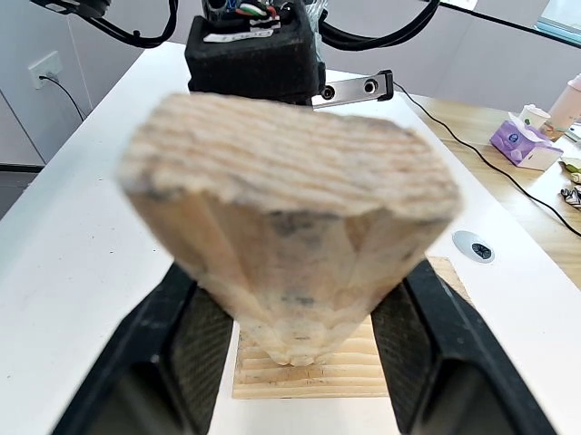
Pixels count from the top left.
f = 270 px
Q: Which is nearer to the camera, would you say: pixel (30,312) or pixel (95,123)?
A: Pixel (30,312).
Q: Estimate depth: pixel (222,38). [millimeters]
A: Approximately 112 millimetres.
Q: What's the as-the-crow-flies distance from pixel (110,263) to pixel (30,312), in millimeters?
A: Approximately 66 millimetres.
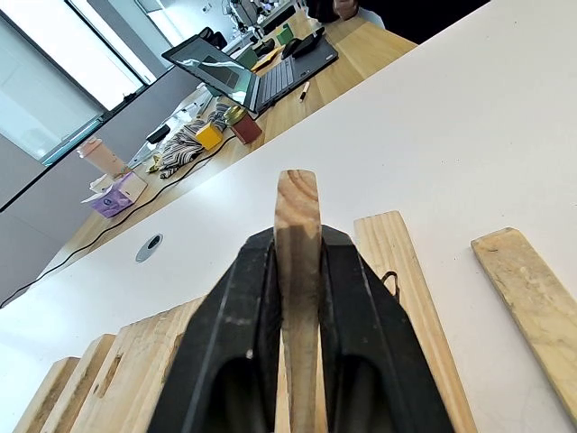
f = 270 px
Q: Which is nearer to the camera, would you say: pixel (117,316) or the crossbar @ (298,198)?
A: The crossbar @ (298,198).
Q: Estimate depth: pixel (32,416). [millimeters]
A: Approximately 280 millimetres.
Q: What's the as-the-crow-flies distance from pixel (424,248) to the crossbar @ (298,198), in millimeters?
A: Approximately 140 millimetres.
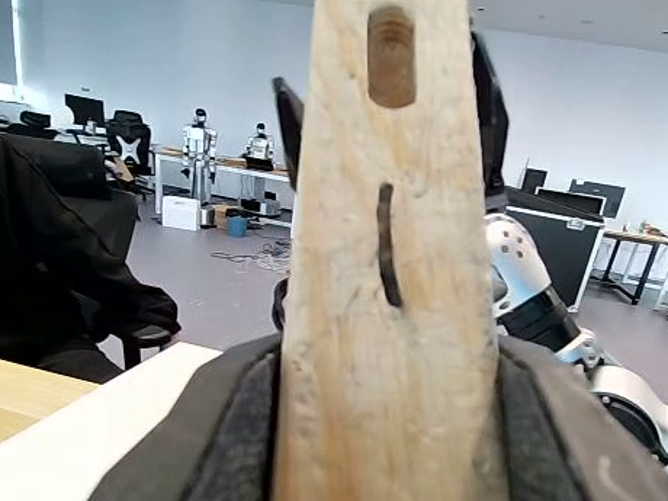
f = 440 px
Q: Which is nearer to the camera, would you say: the wooden leg @ (387,401) or pixel (9,368)?
A: The wooden leg @ (387,401).
Q: Estimate depth: pixel (347,122). [millimeters]
A: Approximately 91 millimetres.
Q: What's the as-the-crow-flies distance from pixel (347,122) to pixel (347,498), in millimeters?
A: Approximately 69 millimetres.
